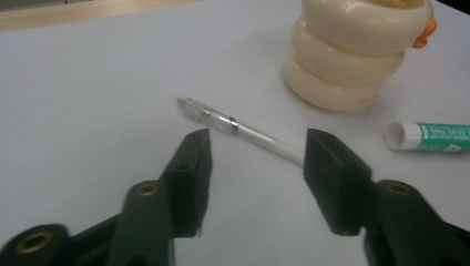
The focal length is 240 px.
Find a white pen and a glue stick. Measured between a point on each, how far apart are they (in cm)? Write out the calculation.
White pen: pixel (220, 121), depth: about 21.4 cm
Glue stick: pixel (425, 136), depth: about 20.0 cm
Gap in the image plane: about 17.3 cm
Depth gap = 21.4 - 20.0 = 1.4 cm
Straight-line distance = sqrt(gap in the image plane^2 + depth gap^2) = sqrt(17.3^2 + 1.4^2) = 17.4 cm
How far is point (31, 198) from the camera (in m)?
0.157
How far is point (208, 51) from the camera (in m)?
0.279
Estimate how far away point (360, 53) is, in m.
0.188
